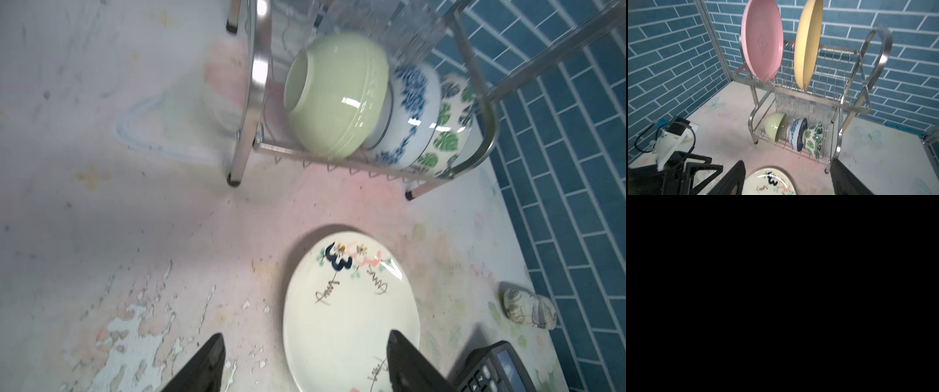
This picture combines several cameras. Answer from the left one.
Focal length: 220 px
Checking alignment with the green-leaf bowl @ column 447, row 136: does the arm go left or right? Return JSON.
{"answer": "right"}
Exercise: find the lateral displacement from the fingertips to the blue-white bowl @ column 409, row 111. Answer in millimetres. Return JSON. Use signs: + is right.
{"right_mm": 113}
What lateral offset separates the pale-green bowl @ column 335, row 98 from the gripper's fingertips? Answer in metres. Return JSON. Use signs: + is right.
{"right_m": 0.029}
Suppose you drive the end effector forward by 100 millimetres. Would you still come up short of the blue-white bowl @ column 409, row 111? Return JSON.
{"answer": true}
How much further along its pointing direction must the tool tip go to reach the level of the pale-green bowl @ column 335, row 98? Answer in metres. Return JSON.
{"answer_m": 0.150}
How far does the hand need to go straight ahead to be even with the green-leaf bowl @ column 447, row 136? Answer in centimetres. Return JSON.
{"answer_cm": 20.9}
